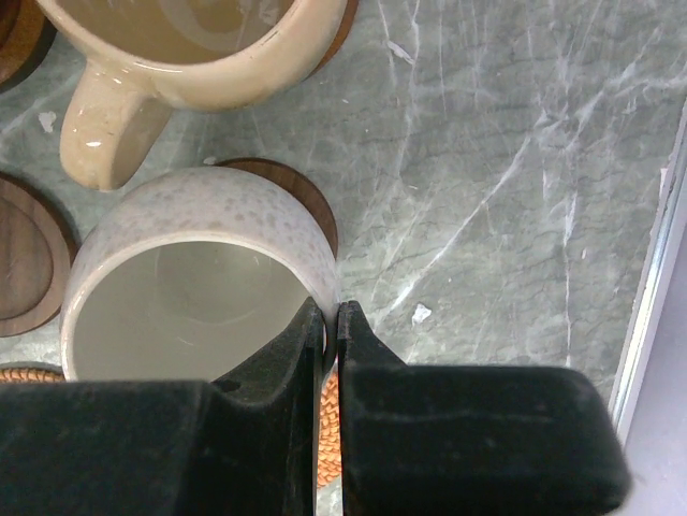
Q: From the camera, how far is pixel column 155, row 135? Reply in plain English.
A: Depth: 6.4 inches.
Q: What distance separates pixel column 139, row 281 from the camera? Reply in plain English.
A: Somewhere near 6.5 inches.
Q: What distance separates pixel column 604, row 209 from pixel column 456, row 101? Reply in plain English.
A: Close to 4.5 inches.
